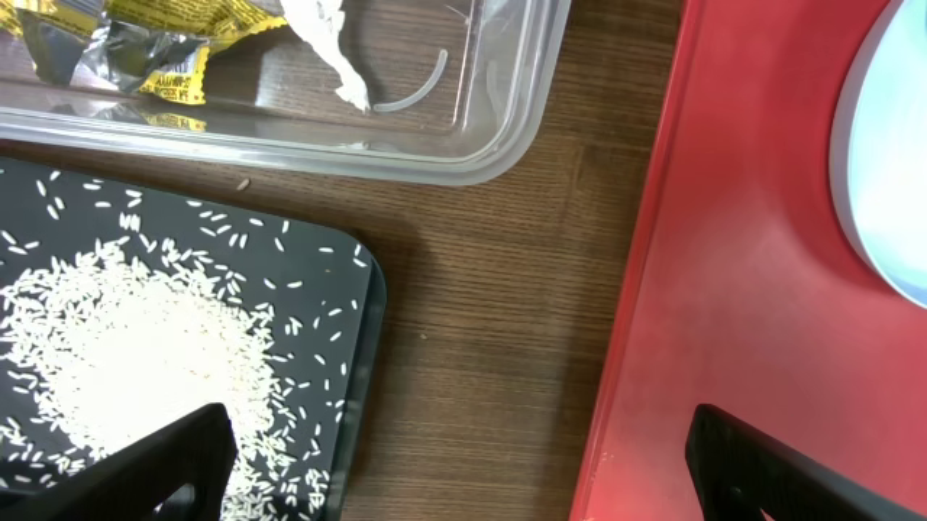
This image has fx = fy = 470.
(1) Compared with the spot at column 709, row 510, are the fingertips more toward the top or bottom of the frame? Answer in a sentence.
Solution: The fingertips are closer to the top edge than the spot at column 709, row 510.
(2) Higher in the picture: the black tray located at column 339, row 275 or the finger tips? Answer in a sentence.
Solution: The black tray located at column 339, row 275 is higher in the picture.
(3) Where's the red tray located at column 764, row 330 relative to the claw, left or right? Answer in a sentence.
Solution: Measured against the claw, the red tray located at column 764, row 330 lies right.
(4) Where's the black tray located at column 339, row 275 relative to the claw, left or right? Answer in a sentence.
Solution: Measured against the claw, the black tray located at column 339, row 275 lies left.
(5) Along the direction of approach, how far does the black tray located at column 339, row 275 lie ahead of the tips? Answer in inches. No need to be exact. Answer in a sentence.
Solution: Depth-wise, along the approach, the black tray located at column 339, row 275 lies in front of the fingers by 5 in.
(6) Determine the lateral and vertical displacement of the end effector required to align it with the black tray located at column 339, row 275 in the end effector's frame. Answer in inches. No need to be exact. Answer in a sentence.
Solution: The sideways and vertical offset from the gripper's axis to the black tray located at column 339, row 275 is 2 in left and 1 in down.
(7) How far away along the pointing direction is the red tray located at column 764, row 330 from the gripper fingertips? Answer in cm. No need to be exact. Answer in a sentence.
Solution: The approach-axis offset between the TCP and the red tray located at column 764, row 330 is 13 cm.
